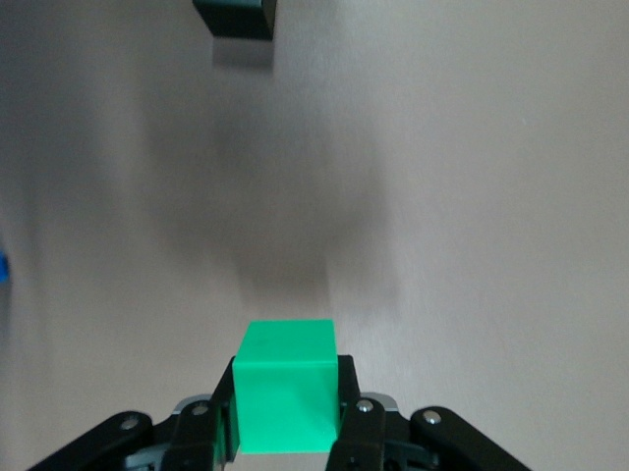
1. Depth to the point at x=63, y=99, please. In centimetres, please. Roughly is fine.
22 cm
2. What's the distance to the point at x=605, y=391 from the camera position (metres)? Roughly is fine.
0.21 m
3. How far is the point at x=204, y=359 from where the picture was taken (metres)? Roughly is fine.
0.22 m
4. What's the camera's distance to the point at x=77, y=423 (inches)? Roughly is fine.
9 in
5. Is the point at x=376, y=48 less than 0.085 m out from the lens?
nope
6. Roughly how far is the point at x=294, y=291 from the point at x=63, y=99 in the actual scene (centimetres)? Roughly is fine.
17 cm
